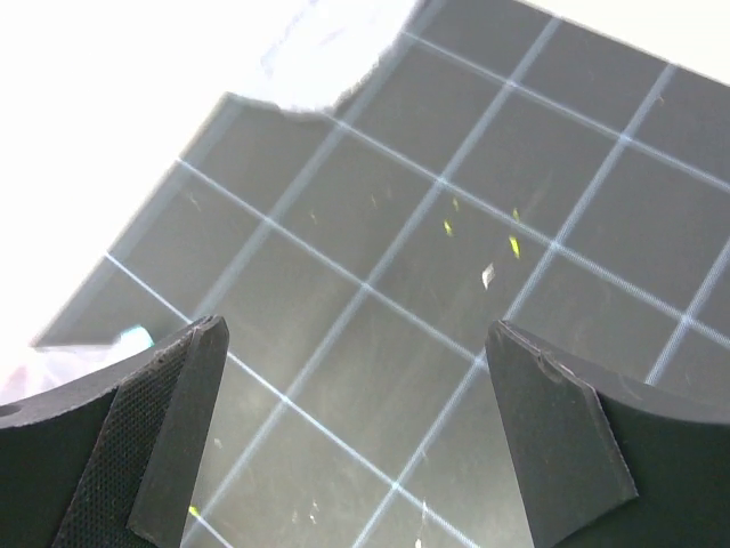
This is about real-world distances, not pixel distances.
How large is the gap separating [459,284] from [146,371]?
0.905 feet

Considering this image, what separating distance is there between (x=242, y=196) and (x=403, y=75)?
0.590 feet

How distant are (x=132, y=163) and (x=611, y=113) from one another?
0.424m

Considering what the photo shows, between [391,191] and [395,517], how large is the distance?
24.9 cm

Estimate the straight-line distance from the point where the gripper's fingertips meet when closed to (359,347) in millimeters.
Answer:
201

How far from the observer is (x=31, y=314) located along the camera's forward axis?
0.396m

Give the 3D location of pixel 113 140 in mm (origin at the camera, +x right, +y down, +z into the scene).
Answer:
(-231, -124, 405)

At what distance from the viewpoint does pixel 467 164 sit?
0.370 metres

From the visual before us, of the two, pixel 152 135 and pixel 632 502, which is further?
pixel 152 135

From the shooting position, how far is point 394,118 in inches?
15.39

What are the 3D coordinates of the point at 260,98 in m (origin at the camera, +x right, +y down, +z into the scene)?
(-0.099, -0.166, 0.417)

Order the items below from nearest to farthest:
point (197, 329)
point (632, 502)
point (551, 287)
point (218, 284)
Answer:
point (632, 502), point (197, 329), point (551, 287), point (218, 284)

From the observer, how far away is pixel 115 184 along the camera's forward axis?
0.415m

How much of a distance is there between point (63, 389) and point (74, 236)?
384 millimetres

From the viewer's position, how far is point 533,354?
0.110m

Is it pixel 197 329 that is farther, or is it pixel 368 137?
pixel 368 137

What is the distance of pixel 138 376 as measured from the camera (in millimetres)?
96

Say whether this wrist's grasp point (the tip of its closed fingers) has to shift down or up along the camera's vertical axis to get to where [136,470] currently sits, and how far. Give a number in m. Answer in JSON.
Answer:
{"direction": "down", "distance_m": 0.021}

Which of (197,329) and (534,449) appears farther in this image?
(197,329)

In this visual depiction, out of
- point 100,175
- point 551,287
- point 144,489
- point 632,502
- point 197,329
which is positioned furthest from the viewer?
point 100,175

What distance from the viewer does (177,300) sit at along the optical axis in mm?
380

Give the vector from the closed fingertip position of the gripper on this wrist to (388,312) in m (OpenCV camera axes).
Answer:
(0.021, 0.010, 0.201)

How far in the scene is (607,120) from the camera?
0.361m

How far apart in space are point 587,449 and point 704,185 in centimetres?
34.7

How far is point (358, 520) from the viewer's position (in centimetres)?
31.7

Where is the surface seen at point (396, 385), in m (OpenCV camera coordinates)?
(0.023, 0.081, 0.336)

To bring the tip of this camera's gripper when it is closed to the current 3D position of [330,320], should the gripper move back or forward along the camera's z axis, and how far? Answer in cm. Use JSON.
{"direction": "forward", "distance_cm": 20.6}
